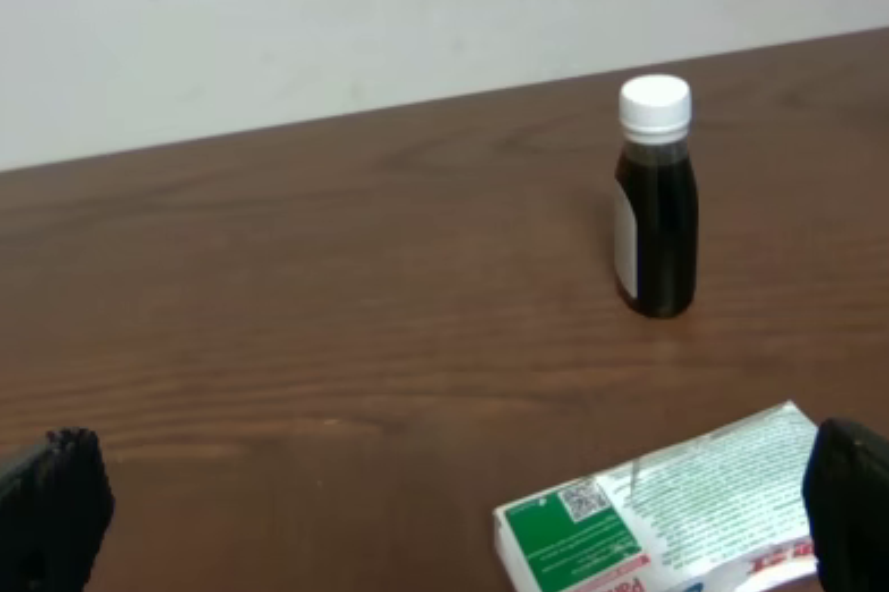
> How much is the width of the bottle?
0.035m
